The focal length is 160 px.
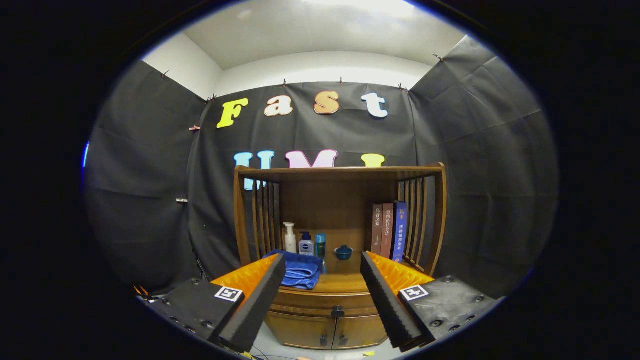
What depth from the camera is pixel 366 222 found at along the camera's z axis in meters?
0.677

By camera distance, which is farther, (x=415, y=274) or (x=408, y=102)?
(x=408, y=102)

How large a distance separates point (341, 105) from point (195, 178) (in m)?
1.409

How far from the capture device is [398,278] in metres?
0.086

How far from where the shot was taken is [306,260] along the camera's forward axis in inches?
19.40

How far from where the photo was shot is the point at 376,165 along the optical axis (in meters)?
1.107

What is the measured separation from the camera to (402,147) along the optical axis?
3.700 ft

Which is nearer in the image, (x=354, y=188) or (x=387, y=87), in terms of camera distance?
(x=354, y=188)

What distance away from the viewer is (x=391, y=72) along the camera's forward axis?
1.356 m

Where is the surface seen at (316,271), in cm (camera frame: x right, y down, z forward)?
(-2.1, 29.8, 43.9)

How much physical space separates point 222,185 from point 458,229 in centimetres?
166.4

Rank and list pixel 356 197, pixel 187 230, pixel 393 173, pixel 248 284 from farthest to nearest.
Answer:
1. pixel 187 230
2. pixel 356 197
3. pixel 393 173
4. pixel 248 284

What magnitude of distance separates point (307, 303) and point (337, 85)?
1781 millimetres

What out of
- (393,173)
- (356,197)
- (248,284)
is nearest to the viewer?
(248,284)

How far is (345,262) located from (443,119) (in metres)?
1.290

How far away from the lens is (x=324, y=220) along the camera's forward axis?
2.361 feet

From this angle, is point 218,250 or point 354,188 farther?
point 218,250

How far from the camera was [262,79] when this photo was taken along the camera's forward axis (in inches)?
52.60

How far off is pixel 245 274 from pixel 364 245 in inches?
26.43

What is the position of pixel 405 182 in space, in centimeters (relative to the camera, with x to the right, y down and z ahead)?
(33.8, -2.2, 61.4)

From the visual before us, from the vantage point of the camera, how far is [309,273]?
1.349ft

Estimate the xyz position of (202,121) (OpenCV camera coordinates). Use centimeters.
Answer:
(-116.1, -72.0, 112.1)

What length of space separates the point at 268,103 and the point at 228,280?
154.2 centimetres
